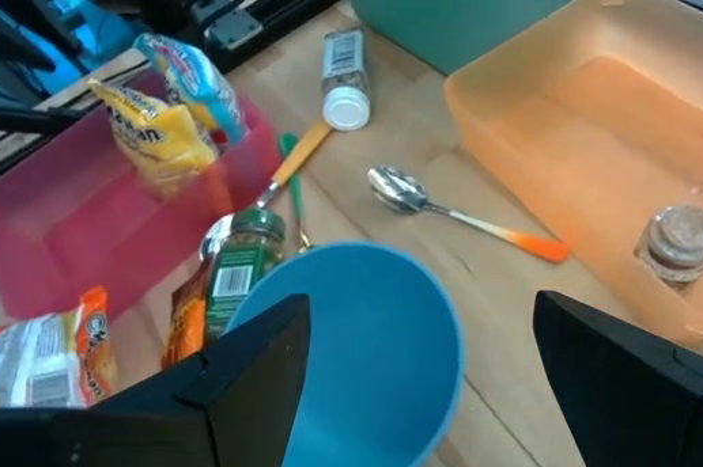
From the point of view of a person staring straight into this camera, is the small jar at (677, 243) toward their right or left?
(A) right
(B) left
Answer: (B)
Which way should a virtual pan shift the view, right or left, so that the small jar at (677, 243) drifts toward the edge?
(A) left
(B) right
Answer: (A)
